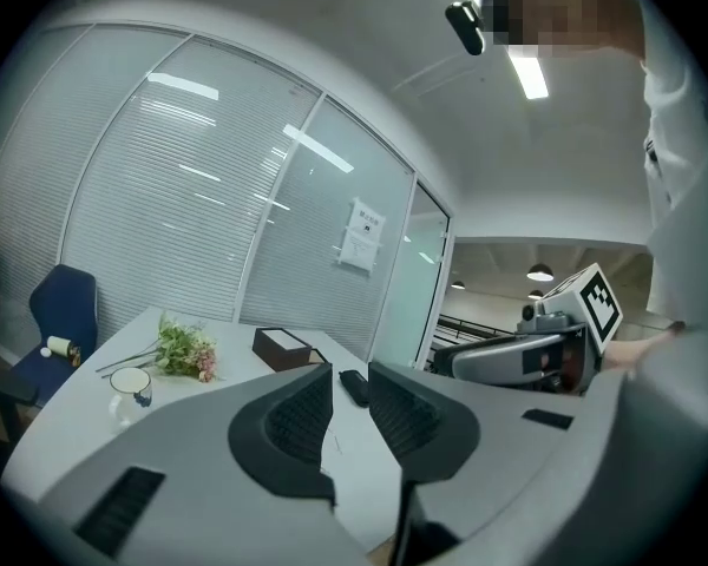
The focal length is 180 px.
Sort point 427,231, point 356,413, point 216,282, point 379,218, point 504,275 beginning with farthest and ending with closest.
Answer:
point 504,275
point 427,231
point 379,218
point 216,282
point 356,413

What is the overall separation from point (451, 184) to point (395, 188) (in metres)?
1.400

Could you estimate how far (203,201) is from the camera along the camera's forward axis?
0.673 meters

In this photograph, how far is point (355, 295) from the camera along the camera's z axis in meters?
1.372

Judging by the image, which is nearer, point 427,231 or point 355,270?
point 355,270

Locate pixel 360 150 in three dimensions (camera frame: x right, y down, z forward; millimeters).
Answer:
(53, -1056, 1211)

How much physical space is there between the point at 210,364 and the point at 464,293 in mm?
5226

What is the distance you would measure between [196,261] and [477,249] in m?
4.558

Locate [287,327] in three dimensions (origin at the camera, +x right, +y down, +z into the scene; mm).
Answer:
(-413, 277, 1049)

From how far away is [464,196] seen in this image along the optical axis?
2.414 metres

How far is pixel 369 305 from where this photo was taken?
1.488 meters

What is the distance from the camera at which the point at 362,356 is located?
4.970 feet

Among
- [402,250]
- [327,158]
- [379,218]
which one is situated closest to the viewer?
[327,158]

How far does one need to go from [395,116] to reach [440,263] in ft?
6.231

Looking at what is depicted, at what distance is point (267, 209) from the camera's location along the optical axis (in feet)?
2.890

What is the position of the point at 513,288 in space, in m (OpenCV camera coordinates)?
(3.661, 0.143, 3.275)

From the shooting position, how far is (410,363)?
216.7cm

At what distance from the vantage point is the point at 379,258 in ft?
4.859

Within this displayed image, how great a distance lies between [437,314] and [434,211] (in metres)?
1.387

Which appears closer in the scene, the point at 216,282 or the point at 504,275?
the point at 216,282

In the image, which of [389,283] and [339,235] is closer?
[339,235]

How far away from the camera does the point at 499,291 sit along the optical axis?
3.537m

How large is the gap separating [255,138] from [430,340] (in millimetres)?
2705
